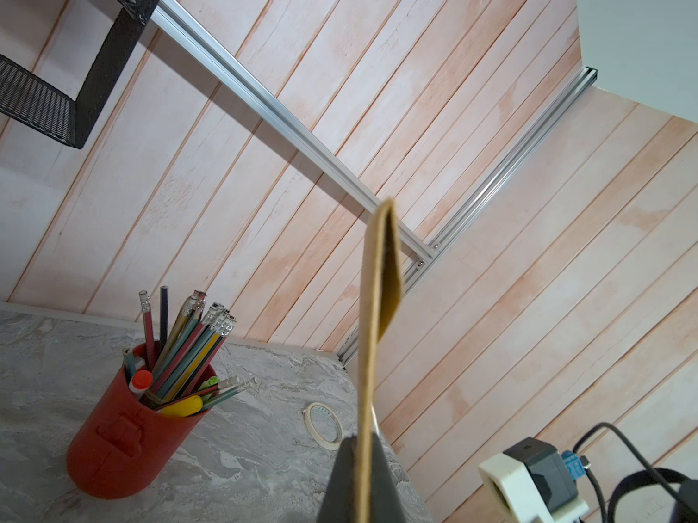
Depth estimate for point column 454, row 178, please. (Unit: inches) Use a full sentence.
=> Relative to the camera, point column 454, row 178 sits at a depth of 30 in.
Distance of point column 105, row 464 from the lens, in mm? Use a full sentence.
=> The distance from the camera to point column 105, row 464 is 290 mm.
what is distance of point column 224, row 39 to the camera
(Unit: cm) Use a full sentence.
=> From the lens, point column 224, row 39 is about 39 cm away.
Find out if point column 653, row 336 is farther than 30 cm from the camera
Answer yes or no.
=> Yes.
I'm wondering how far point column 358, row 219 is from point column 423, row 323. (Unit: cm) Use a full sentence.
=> The vector from point column 423, row 323 to point column 358, row 219 has a length of 34 cm.
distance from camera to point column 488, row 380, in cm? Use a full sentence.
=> Seen from the camera, point column 488, row 380 lies at a depth of 71 cm.
